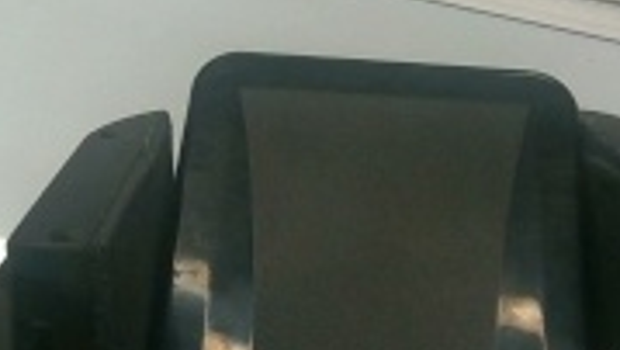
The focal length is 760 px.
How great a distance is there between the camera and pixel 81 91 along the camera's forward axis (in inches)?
6.68

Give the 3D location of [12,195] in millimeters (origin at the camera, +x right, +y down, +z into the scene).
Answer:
(-63, 4, 158)

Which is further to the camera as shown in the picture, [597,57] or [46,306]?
[597,57]

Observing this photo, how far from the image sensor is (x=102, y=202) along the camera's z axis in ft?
0.25

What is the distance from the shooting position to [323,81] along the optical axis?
0.10 meters

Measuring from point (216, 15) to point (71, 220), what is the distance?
0.11 metres

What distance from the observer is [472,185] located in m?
0.09

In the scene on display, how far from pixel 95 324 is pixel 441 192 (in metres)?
0.04

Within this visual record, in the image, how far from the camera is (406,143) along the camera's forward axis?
3.56 inches

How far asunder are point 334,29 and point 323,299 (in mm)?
106

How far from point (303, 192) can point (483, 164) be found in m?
0.02

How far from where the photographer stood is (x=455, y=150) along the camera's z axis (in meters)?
0.09

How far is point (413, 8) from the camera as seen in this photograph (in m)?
0.18

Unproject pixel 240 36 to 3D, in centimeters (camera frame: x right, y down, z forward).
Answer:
(-1.6, -3.2, 17.5)

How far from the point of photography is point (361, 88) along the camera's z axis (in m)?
0.10

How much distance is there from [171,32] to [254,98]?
0.09m

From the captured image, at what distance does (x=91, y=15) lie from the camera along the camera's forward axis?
18.0 cm

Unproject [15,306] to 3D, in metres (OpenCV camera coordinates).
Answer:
(-0.027, 0.012, 0.069)

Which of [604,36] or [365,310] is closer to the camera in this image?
[365,310]

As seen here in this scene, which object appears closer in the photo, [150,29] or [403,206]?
[403,206]
